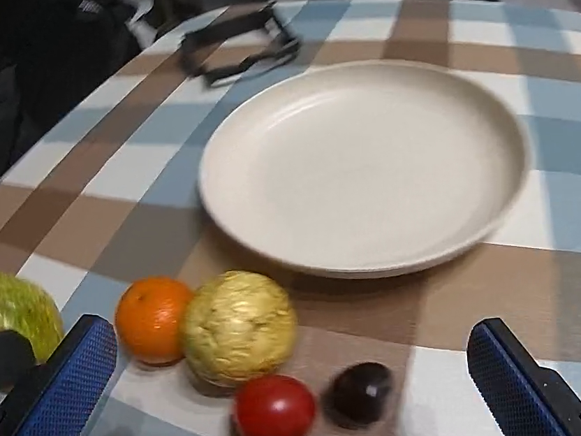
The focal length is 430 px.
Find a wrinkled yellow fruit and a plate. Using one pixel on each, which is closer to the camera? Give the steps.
Wrinkled yellow fruit: at (241, 321), depth ≈ 15.3 cm
Plate: at (358, 170), depth ≈ 26.2 cm
Depths: 15.3 < 26.2
Answer: wrinkled yellow fruit
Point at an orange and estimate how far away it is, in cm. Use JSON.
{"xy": [152, 306], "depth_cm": 17.8}
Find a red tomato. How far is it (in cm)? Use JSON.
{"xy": [276, 410], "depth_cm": 14.3}
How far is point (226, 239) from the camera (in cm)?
24.7
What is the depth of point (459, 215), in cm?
22.0
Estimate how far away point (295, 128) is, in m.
0.306
